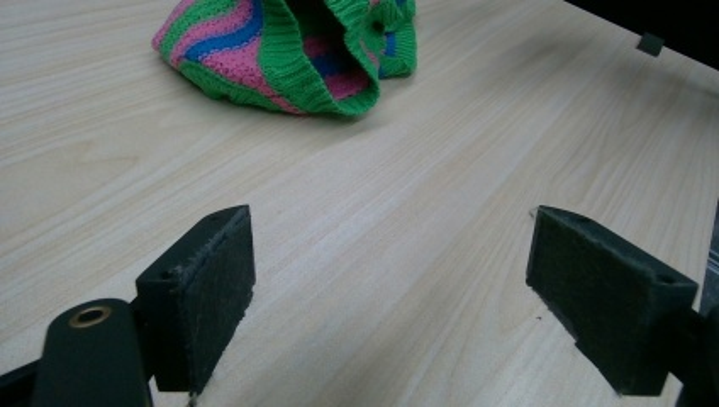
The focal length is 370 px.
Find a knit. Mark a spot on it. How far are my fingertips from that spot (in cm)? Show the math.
Where the fingertips would meet: at (392, 224), depth ≈ 11.2 cm
Knit: at (280, 51), depth ≈ 18.2 cm
Ahead = object depth - fingertip depth = 18.2 - 11.2 = 7.0 cm
Right of the fingertips ≈ -4.9 cm
Down from the fingertips ≈ -8.2 cm
Distance = √(ahead² + right² + down²) = √(7.0² + (-4.9)² + (-8.2)²) = 11.8 cm
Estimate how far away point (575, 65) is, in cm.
30.7
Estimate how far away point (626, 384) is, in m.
0.06
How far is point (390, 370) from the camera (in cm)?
12.9
